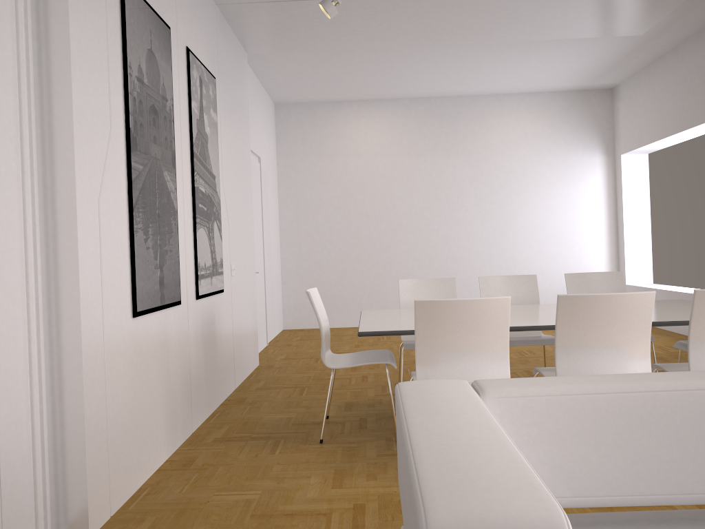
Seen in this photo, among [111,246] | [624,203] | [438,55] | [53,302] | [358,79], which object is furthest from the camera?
[624,203]

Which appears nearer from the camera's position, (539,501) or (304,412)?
(539,501)

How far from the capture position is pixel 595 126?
9.33 metres

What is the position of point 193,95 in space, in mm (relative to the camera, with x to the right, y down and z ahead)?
(-1134, -1112, 4344)

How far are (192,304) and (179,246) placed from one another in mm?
466

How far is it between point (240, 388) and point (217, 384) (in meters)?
0.67

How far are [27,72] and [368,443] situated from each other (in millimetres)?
2674

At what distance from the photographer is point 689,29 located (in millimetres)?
6825

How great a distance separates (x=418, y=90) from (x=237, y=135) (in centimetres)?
396

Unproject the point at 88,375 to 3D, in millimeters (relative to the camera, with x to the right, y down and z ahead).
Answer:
(-1140, 535, 2635)

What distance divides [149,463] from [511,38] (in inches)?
210

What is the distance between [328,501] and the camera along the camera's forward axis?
289 cm

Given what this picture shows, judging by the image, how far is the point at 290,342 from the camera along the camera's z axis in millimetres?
8065

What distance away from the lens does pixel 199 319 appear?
14.3 ft

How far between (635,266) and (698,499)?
8.52m

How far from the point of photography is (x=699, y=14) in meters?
6.35

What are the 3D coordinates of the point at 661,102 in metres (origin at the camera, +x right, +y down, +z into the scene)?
(3.94, -1.89, 7.78)

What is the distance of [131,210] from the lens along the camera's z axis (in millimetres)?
3157

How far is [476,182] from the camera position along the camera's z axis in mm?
9381

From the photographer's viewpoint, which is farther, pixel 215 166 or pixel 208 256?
pixel 215 166

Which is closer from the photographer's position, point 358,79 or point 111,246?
point 111,246

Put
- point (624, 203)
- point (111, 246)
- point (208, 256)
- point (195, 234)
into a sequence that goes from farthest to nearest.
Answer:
point (624, 203) → point (208, 256) → point (195, 234) → point (111, 246)

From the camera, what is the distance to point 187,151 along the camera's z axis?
4.22m
